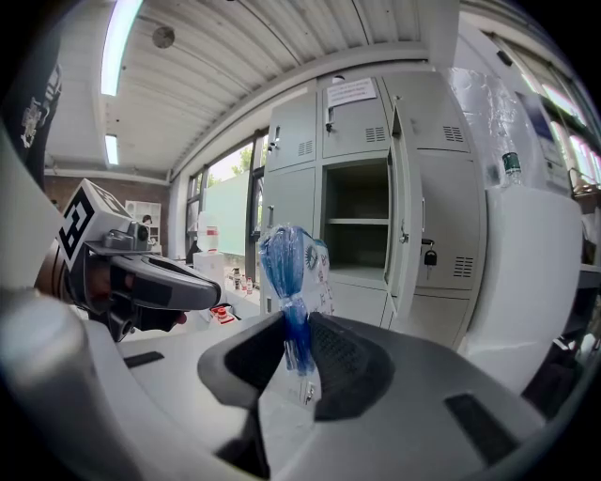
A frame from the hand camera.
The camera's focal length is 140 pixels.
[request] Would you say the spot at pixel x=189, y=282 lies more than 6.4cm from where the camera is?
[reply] Yes.
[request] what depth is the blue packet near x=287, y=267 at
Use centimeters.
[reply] 10.9
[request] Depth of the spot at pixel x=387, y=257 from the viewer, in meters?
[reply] 0.414
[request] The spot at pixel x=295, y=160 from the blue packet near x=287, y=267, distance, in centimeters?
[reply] 60.9
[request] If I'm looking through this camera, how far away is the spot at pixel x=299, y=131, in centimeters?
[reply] 56.9
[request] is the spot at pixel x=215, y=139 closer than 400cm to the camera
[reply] Yes.
